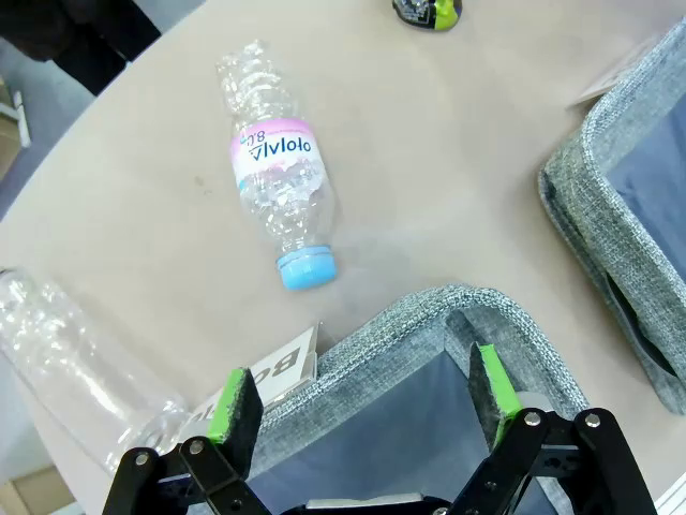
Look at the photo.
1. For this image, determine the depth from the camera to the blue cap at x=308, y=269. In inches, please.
8.6 inches.
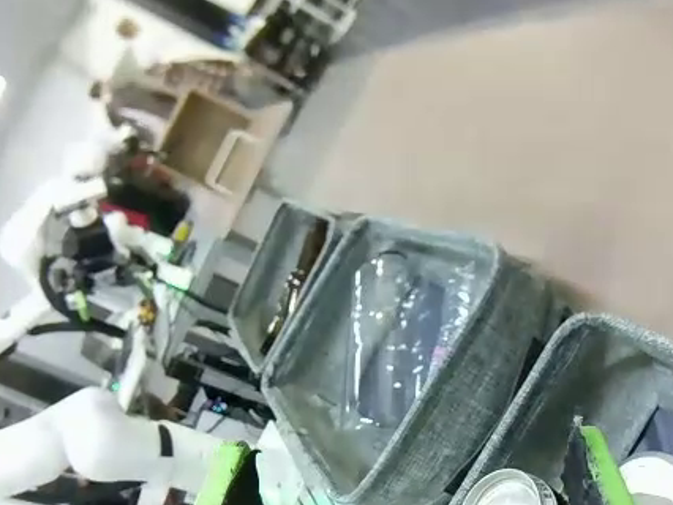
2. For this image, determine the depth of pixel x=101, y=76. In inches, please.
173.0 inches.
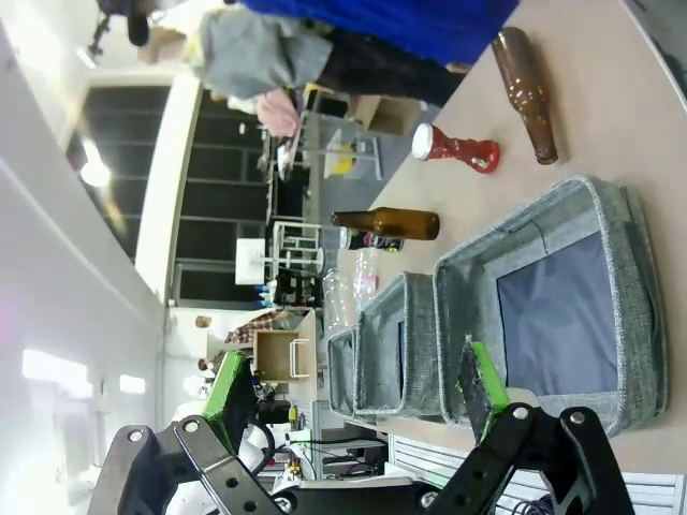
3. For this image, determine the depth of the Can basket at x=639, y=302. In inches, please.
10.0 inches.
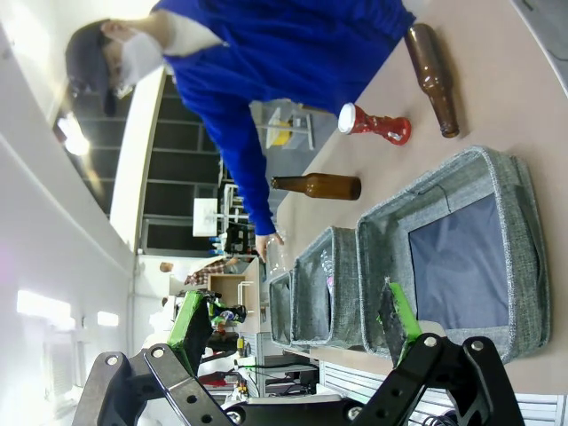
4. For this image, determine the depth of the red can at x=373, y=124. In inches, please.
19.3 inches.
